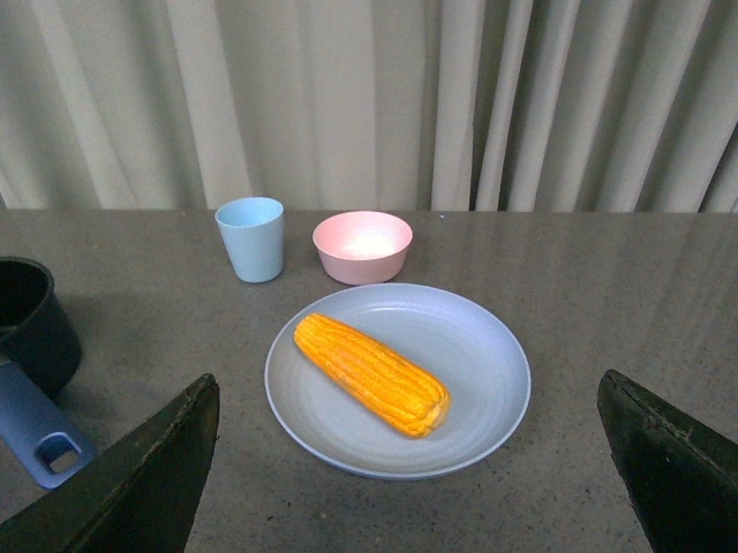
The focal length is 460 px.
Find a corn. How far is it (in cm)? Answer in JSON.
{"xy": [398, 391], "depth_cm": 35.1}
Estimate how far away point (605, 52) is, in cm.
57.6
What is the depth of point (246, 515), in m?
0.315
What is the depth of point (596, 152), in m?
0.686
